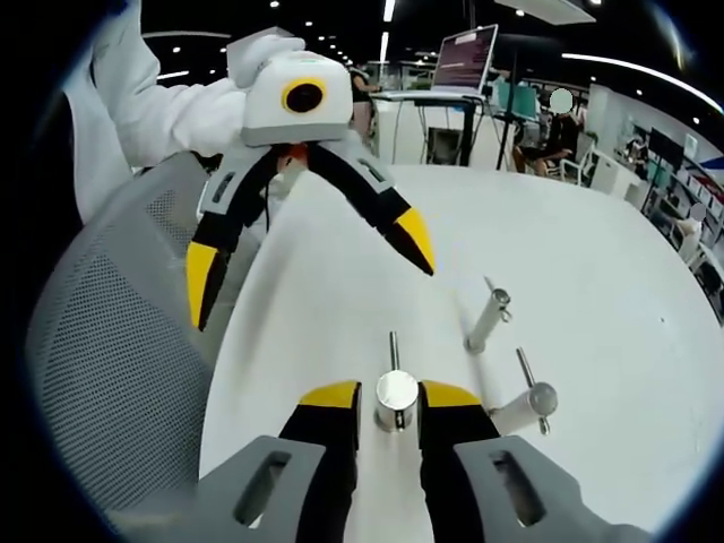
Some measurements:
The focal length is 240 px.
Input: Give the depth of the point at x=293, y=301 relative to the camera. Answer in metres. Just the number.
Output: 0.220
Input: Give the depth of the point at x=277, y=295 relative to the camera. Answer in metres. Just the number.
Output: 0.224
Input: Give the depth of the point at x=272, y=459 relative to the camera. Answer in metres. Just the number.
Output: 0.047
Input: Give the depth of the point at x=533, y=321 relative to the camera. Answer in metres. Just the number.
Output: 0.193
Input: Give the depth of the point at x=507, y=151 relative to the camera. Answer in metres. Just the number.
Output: 1.638
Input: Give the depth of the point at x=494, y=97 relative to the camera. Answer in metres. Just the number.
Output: 1.298
